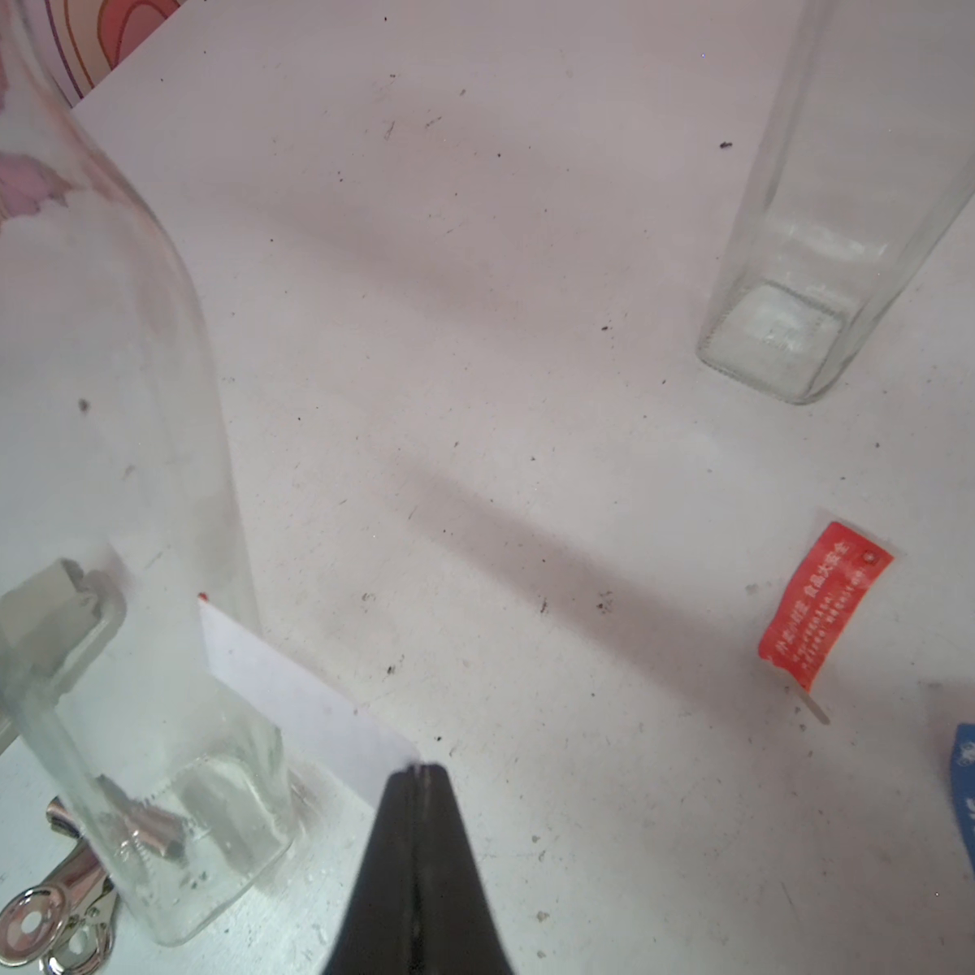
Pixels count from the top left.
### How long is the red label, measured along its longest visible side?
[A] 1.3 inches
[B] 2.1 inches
B

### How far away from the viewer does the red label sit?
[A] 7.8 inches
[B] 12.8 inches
A

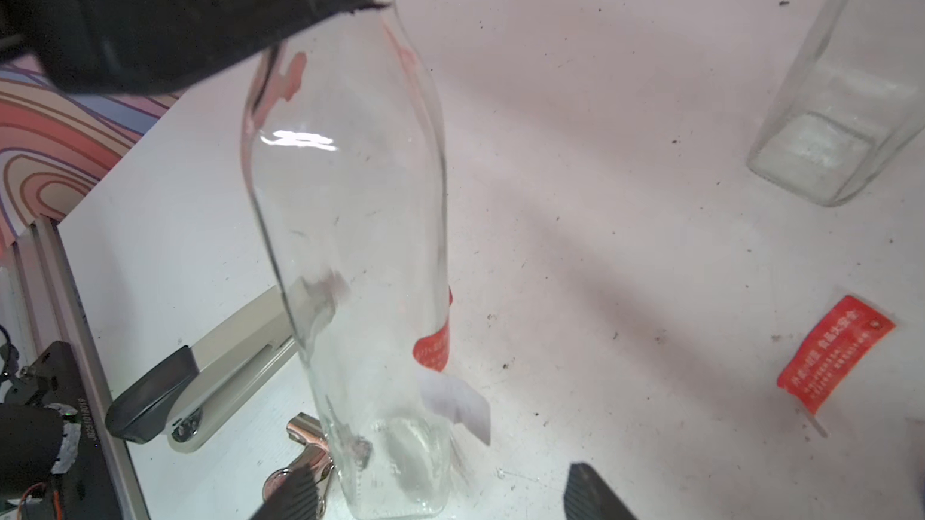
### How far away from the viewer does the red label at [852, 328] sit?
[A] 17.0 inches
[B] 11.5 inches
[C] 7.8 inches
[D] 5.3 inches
C

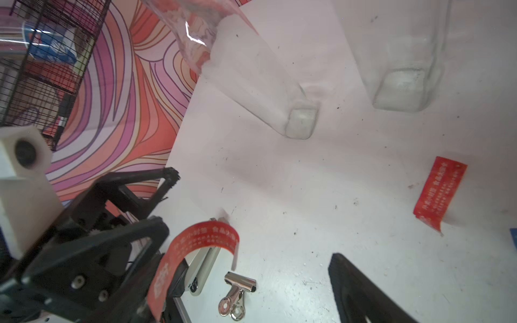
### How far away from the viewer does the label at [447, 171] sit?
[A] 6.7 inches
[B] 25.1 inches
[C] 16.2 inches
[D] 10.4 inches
A

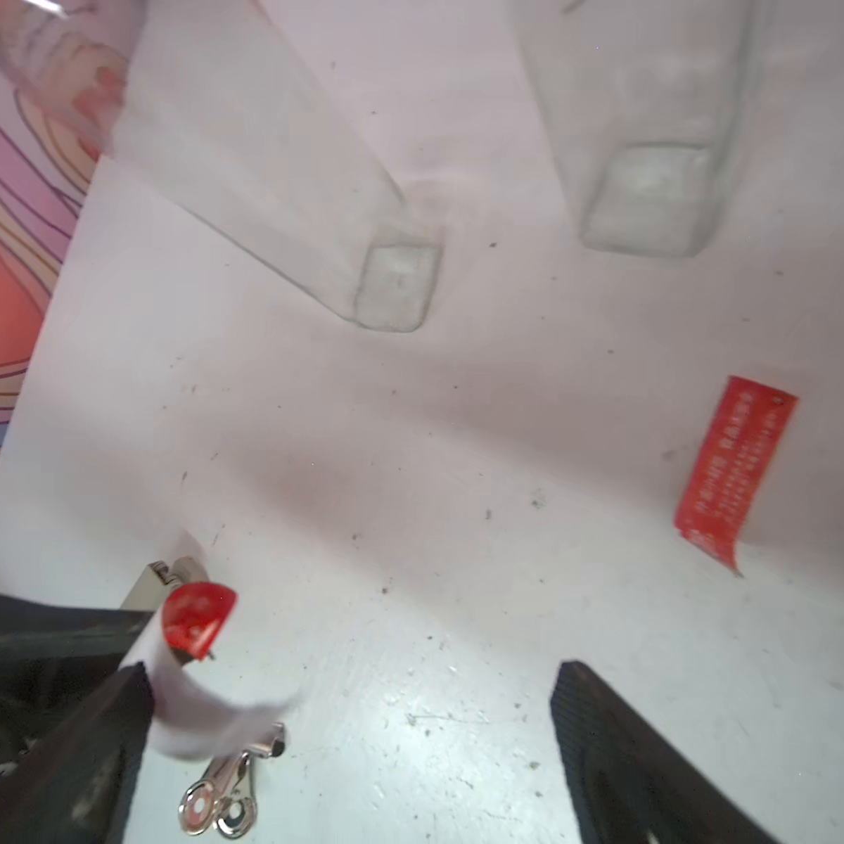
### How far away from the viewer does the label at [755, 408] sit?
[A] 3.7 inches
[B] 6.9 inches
B

